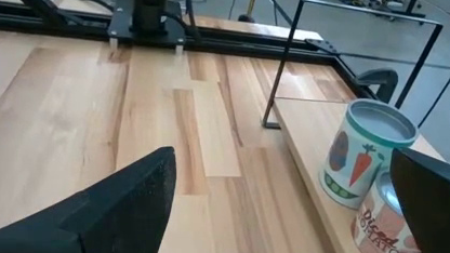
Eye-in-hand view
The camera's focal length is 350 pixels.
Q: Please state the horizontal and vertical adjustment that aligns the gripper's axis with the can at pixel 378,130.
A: 9.6 cm right, then 7.8 cm down
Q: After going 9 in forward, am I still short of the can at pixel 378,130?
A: nope
